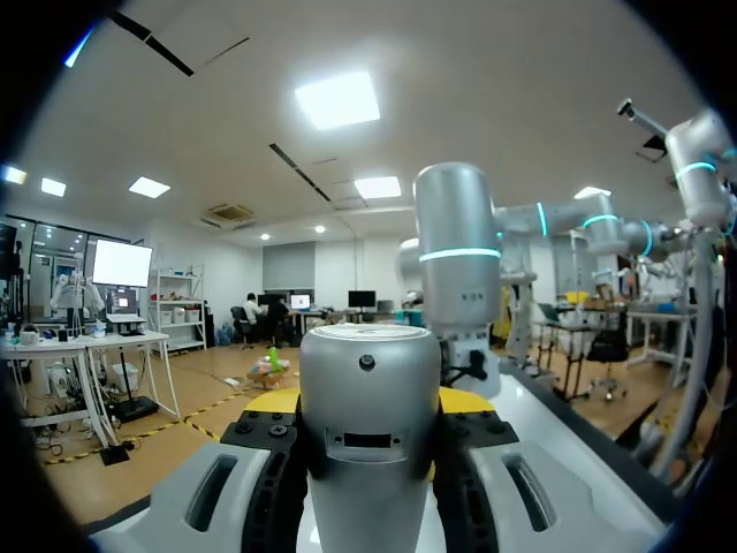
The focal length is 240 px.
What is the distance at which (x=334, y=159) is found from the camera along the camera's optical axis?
2569 millimetres

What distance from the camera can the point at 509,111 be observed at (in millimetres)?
1552

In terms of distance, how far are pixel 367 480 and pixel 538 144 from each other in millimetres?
3090

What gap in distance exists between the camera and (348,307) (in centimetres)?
516.7

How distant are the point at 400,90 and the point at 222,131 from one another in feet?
5.541

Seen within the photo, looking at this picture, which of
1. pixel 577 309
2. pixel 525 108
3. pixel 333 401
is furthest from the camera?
pixel 577 309

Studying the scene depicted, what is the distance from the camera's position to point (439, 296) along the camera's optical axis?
251 millimetres

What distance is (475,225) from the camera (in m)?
0.239

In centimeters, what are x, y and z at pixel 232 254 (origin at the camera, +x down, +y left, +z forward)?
(-71.7, 329.4, 494.0)

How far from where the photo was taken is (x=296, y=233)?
194.11 inches

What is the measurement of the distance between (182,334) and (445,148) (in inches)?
207.15

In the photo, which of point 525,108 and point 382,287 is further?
point 382,287

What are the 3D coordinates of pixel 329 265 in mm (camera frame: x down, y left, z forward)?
(-426, 975, 5295)

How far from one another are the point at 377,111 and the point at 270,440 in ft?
7.329

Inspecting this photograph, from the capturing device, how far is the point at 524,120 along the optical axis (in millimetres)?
1617

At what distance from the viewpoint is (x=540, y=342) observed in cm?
215.8

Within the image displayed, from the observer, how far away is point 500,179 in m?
2.886

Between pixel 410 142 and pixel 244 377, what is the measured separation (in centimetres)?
346.4

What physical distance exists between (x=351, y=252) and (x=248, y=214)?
2.332 metres

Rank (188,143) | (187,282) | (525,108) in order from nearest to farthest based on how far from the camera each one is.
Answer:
(525,108), (188,143), (187,282)

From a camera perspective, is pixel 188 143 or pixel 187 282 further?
pixel 187 282

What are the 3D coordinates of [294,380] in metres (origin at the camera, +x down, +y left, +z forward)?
(1.190, 0.994, 2.753)

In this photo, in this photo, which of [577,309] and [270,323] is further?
[270,323]
